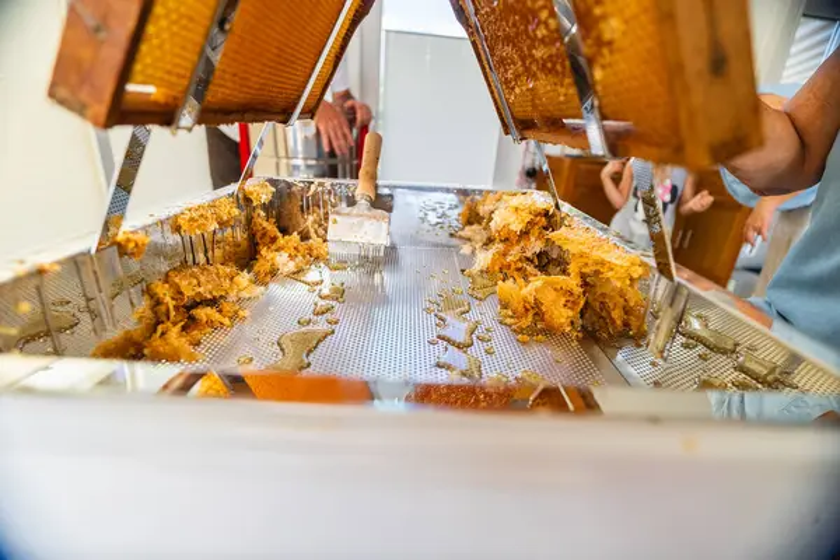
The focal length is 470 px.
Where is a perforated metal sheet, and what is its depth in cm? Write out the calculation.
Location: (398, 312)
Edge pixels: (207, 338), (585, 352)
Size in pixels = sqrt((585 - 207)^2 + (352 - 338)^2) = 378 px
True size: about 36.0 cm
Distance = focal length * true size / size in pixels = 470 * 36.0 / 378 = 44.8 cm
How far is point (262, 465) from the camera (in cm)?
21.9
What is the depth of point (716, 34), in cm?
22.4
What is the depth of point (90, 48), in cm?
24.3
